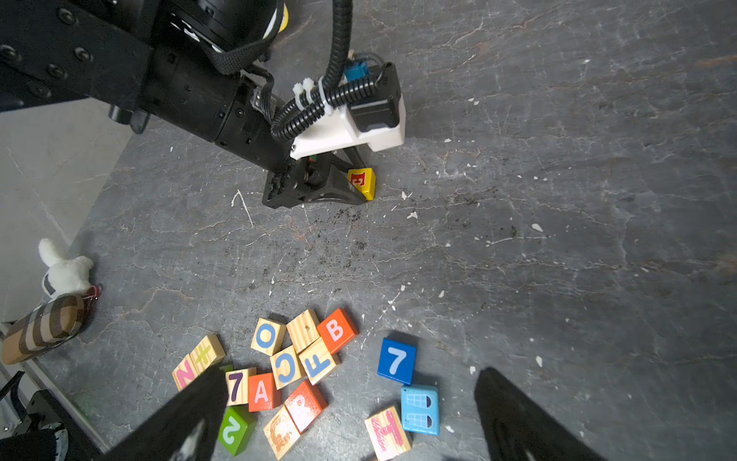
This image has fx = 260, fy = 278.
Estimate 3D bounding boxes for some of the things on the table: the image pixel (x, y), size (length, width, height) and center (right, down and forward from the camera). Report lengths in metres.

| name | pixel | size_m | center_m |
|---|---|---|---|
| wooden letter block | [263, 395] | [0.031, 0.030, 0.016] | [-0.103, 0.152, 0.259] |

